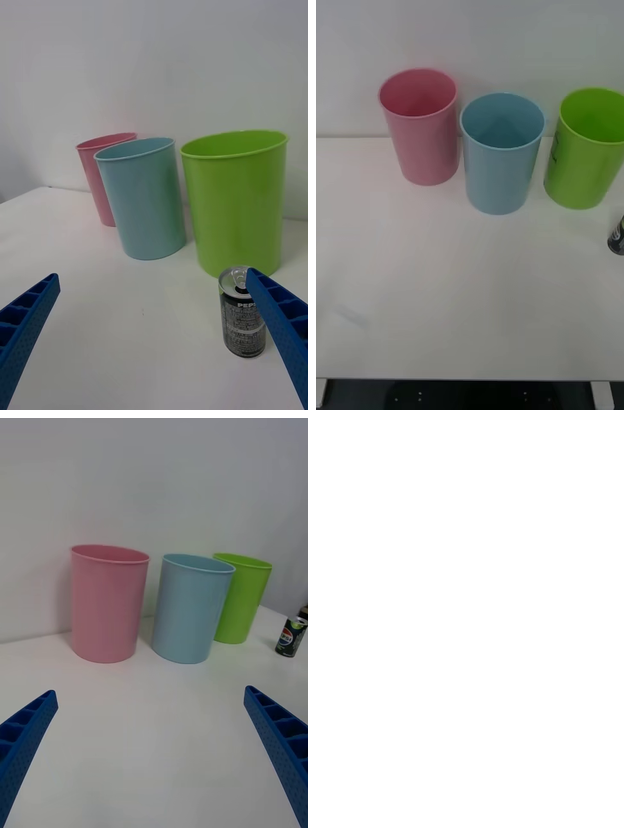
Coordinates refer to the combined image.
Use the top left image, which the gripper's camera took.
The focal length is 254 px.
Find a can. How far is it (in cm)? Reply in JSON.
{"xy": [242, 320], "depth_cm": 27.7}
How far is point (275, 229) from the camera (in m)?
0.387
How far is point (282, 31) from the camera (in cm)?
43.2
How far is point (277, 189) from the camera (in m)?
0.358
